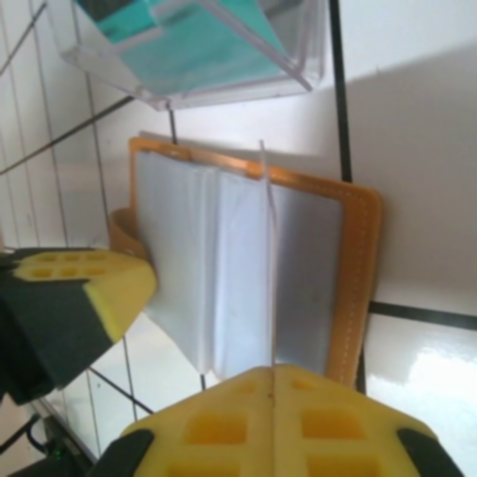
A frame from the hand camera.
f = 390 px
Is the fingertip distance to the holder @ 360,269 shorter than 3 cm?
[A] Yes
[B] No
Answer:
B
